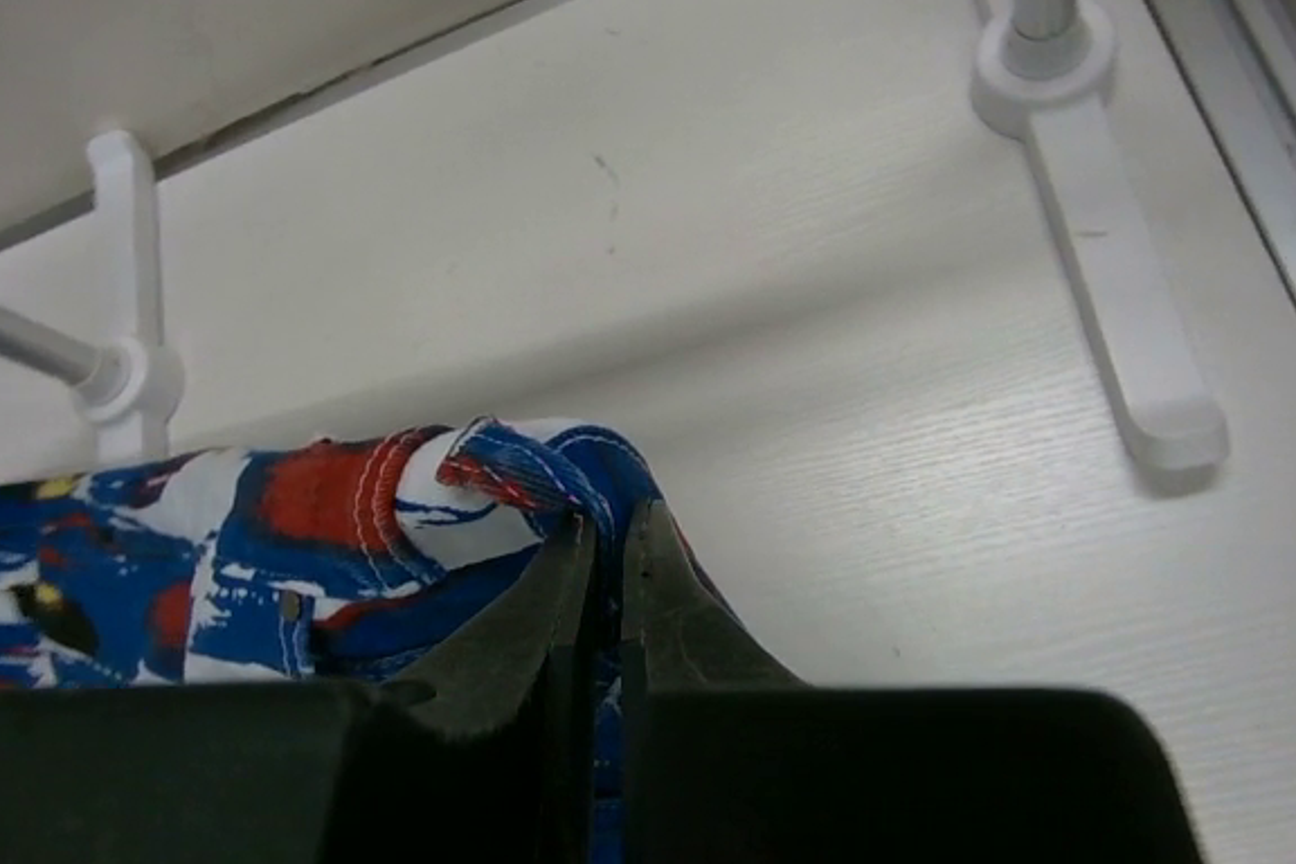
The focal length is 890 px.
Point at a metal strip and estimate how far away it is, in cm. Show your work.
Pixel: (1240, 106)
Edge pixels: (1225, 158), (1294, 124)
Size in the image = sqrt((1294 - 1225)^2 + (158 - 124)^2) = 77 px
Real size: about 3.2 cm
Depth = focal length * real size / size in the image = 890 * 3.2 / 77 = 37.0 cm
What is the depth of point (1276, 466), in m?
0.322
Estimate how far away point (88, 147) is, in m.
0.581
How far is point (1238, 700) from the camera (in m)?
0.305
